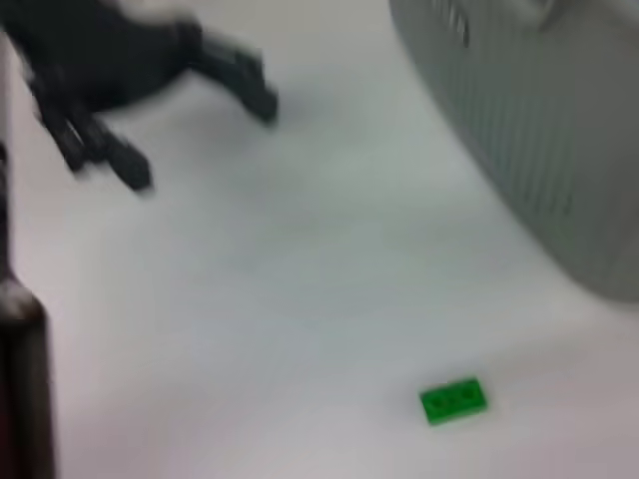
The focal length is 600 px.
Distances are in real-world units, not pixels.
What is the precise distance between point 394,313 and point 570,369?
10.6 cm

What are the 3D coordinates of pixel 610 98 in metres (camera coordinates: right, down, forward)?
(0.107, -0.054, 0.230)

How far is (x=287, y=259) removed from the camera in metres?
0.429

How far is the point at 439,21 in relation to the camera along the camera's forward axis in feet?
1.108

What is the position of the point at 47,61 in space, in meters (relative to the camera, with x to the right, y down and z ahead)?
(-0.163, -0.105, 0.357)

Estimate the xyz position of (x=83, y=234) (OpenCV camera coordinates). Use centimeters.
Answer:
(-19.3, -0.5, 48.5)

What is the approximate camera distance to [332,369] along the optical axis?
370 mm

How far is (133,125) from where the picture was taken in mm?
562

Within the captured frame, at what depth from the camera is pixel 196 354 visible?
0.395m

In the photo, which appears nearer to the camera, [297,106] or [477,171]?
[477,171]

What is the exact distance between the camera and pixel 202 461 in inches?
13.82

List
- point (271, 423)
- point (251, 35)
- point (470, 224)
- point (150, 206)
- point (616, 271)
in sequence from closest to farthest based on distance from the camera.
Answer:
point (616, 271), point (271, 423), point (470, 224), point (150, 206), point (251, 35)

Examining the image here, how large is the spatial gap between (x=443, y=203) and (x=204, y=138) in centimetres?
22.4

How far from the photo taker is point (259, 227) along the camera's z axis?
0.453 meters

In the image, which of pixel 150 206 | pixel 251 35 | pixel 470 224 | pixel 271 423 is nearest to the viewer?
pixel 271 423

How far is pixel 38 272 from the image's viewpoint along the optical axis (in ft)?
1.538

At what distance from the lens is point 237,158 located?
0.506m

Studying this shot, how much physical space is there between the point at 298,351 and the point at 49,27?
0.243 metres

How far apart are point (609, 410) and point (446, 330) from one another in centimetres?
9.6

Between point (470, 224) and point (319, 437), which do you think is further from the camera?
point (470, 224)

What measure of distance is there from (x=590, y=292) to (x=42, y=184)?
0.447 metres

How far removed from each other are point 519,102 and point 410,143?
18.4 cm
